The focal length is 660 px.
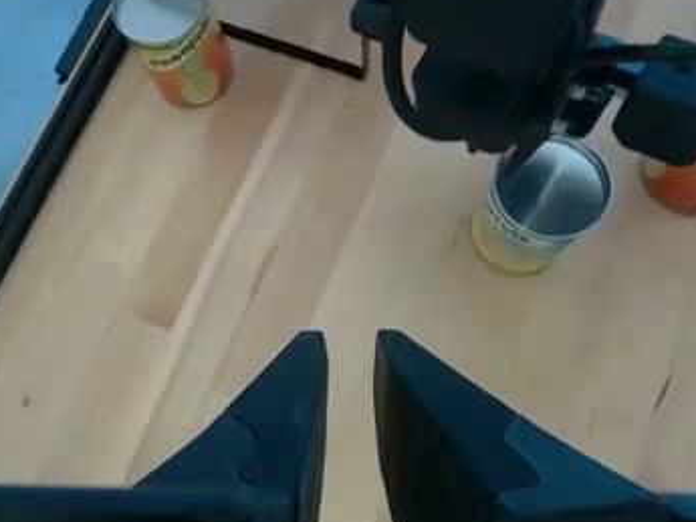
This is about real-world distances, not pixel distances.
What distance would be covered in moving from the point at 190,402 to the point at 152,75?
0.25 metres

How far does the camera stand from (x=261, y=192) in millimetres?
508

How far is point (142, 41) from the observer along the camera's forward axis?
1.437ft

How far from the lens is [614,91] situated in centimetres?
32.3

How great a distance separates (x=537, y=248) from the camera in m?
0.42

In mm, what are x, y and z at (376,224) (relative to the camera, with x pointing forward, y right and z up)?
(499, 20, 28)

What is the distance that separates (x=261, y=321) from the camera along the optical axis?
1.584ft

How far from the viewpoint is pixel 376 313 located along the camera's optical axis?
48.2 centimetres

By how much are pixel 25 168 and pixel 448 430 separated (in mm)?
517

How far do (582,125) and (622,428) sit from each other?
23.0 cm

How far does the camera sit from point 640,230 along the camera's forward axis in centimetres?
49.1

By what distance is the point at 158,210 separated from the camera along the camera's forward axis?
507 millimetres

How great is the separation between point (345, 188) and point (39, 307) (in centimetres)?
25.6

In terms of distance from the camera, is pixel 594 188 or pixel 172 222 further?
pixel 172 222

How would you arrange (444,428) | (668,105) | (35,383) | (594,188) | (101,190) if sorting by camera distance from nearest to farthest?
(444,428)
(668,105)
(594,188)
(35,383)
(101,190)

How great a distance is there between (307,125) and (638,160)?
25.1 centimetres

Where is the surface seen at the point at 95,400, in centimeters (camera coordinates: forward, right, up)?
(47.1, -18.8, -10.4)

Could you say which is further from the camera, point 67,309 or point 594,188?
point 67,309

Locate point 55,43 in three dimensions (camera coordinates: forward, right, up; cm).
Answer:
(150.6, -71.1, 52.9)

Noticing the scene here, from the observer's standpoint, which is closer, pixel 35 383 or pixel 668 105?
pixel 668 105

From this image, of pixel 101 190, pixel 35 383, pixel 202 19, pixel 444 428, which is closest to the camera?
pixel 444 428

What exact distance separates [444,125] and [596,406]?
268mm

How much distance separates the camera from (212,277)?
0.49 metres
